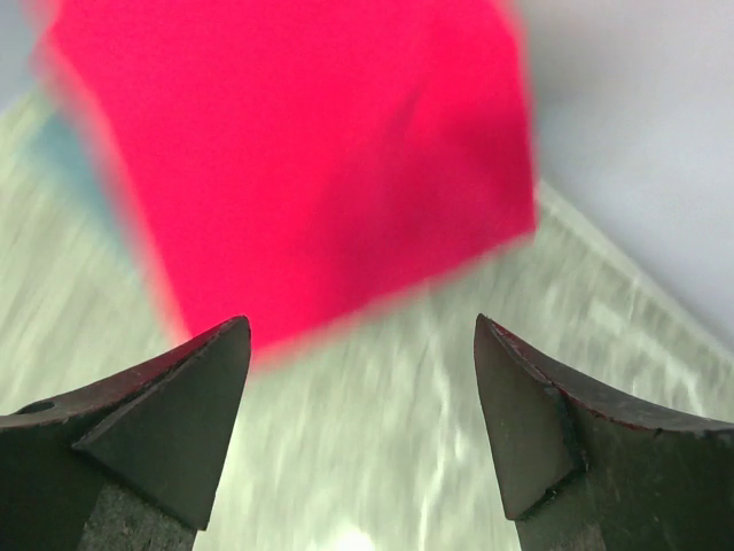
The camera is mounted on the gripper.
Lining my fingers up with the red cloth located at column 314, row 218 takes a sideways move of 1.1 inches to the left.
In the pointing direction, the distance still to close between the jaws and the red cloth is 3.5 inches.
